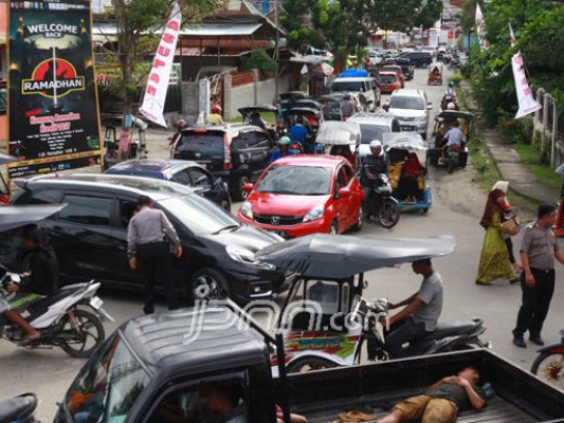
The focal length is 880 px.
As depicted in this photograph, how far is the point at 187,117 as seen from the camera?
3409 cm

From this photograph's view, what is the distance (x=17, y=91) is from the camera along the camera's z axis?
59.2ft

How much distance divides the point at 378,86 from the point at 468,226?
31665 mm

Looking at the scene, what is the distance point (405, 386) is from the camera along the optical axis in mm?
7303

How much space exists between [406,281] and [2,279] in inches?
245

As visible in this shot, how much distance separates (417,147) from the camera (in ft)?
63.0

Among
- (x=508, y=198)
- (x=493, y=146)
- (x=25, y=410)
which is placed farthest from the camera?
(x=493, y=146)

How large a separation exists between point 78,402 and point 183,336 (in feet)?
2.75

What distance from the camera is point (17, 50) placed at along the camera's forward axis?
17845 mm

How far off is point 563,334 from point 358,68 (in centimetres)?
5222

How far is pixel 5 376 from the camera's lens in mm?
9276

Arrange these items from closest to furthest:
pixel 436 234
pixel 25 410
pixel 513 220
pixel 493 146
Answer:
pixel 25 410
pixel 513 220
pixel 436 234
pixel 493 146

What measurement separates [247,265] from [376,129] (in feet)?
47.7

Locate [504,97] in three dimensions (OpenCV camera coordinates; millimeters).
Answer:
(8684, -4445, 34261)

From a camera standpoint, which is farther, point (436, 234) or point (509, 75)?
point (509, 75)

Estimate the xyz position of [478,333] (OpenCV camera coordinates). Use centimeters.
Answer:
(192, 120, 857)

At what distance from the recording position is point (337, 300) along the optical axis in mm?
8380

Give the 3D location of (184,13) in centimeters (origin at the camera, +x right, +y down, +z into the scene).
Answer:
(-276, -562, 2491)

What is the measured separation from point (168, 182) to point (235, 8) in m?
44.1

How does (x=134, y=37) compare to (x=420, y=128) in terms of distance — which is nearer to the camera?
(x=134, y=37)

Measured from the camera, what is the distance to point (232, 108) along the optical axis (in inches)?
1460

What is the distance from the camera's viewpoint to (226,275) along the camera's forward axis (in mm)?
11450
